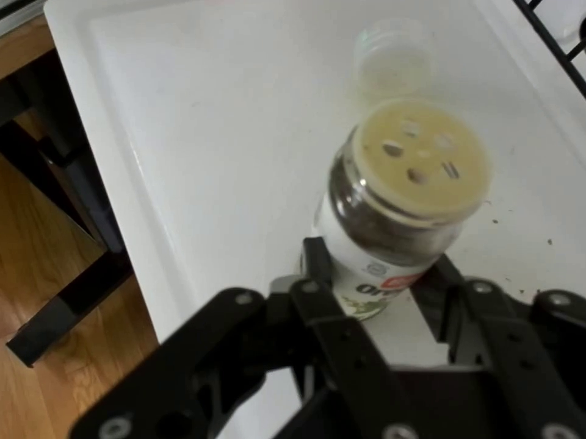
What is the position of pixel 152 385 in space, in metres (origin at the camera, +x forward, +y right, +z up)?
(0.088, -0.028, -0.033)

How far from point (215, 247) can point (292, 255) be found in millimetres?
37

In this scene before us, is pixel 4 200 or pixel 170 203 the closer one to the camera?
pixel 170 203

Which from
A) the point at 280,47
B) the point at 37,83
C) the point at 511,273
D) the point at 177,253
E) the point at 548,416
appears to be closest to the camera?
the point at 548,416

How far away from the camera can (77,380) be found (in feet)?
3.443

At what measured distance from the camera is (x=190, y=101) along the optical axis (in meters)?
0.241

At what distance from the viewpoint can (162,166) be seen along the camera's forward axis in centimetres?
22.4

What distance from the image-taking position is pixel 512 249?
0.807 ft

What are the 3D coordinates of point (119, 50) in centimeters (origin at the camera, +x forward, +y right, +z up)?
(24.6, -9.6, 9.3)

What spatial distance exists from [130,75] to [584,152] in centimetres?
27.9

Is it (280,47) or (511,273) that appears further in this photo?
(280,47)

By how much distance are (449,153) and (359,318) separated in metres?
0.082

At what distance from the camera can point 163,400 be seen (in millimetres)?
84

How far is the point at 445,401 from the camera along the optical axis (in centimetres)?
8.7

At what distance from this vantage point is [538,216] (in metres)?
0.259

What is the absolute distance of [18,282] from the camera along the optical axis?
1108 millimetres

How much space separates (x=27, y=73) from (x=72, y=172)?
0.205 meters

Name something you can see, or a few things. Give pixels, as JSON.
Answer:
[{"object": "clear round lid", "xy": [394, 58]}, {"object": "glass spice jar", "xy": [375, 213]}]
